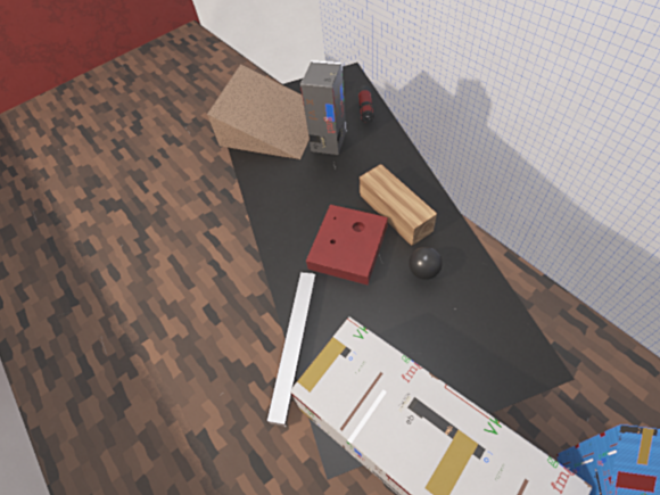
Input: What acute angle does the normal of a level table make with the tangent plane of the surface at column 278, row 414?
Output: 89 deg.
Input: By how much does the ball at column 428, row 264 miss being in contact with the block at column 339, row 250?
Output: 0.042 m.
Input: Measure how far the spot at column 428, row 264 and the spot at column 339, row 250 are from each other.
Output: 0.111 m.
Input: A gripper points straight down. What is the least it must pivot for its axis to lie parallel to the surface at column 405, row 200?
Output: 90 deg.
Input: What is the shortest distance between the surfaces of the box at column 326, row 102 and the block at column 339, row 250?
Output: 0.114 m.
